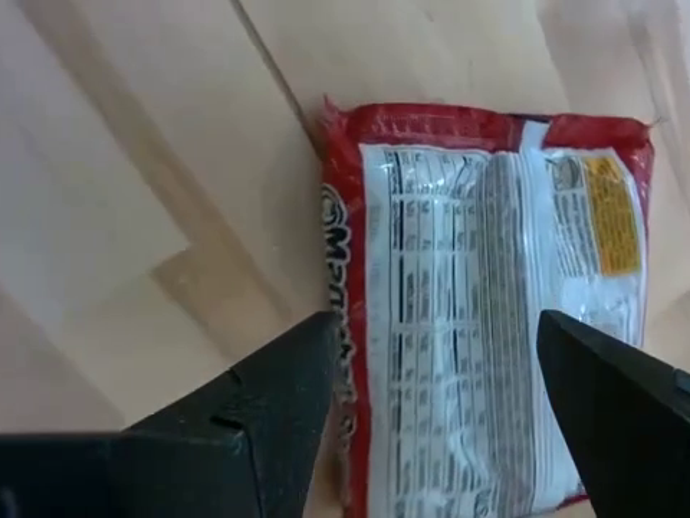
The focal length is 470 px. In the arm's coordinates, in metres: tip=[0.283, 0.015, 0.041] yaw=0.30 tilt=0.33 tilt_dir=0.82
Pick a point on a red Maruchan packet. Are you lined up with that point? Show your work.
Red Maruchan packet: pixel (486, 289)
Where the gripper would land: (416, 306)
Error right in the picture ~ 0.022 m
Error up in the picture ~ 0.003 m
Picture right, in the arm's axes = (cos(yaw), sin(yaw)) = (cos(0.30), sin(0.30)) = (0.955, 0.296)
Picture up, in the arm's axes = (-sin(yaw), cos(yaw)) = (-0.296, 0.955)
Move = error right * picture right + error up * picture up = 0.022 * (0.955, 0.296) + 0.003 * (-0.296, 0.955) = (0.020, 0.009) m
Goal = tip + move = (0.283, 0.015) + (0.020, 0.009) = (0.303, 0.024) m
Length of the move = sqrt(0.020**2 + 0.009**2) = 0.022 m
Lined up (within 0.02 m)? 0.022 >= 0.02, so no
